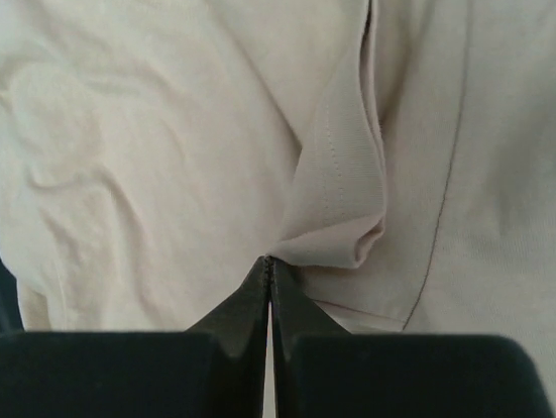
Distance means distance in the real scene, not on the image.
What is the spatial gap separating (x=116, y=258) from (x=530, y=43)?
226mm

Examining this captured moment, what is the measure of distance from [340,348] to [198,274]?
0.182 meters

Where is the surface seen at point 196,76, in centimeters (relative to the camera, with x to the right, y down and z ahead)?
(-3.9, -6.4, 19.1)

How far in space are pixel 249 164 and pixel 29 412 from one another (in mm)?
159

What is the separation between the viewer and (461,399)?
3.1 cm

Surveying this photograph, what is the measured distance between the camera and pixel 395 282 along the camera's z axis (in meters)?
0.158

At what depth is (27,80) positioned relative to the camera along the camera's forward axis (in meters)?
0.229

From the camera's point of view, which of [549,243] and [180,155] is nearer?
[549,243]

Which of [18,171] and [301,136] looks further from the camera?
[18,171]

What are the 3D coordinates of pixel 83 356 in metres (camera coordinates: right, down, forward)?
(-0.016, 0.012, 0.033)

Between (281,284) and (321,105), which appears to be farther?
(321,105)

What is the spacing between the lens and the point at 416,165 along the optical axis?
0.496 ft

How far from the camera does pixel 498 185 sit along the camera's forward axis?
0.141m

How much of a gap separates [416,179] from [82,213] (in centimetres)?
19.0

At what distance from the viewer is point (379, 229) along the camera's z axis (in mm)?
146

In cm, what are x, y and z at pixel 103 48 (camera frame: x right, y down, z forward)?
(-9.5, -8.7, 21.4)

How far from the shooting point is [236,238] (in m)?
0.193

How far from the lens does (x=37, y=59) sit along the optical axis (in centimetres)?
22.1

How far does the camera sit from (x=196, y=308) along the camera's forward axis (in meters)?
0.212

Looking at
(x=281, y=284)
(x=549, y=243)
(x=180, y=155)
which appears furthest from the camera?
(x=180, y=155)

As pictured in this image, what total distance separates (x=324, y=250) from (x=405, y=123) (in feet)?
0.189

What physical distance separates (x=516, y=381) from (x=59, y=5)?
25.6 centimetres

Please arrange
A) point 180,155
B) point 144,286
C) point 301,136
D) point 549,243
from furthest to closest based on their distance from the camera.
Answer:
point 144,286
point 180,155
point 301,136
point 549,243
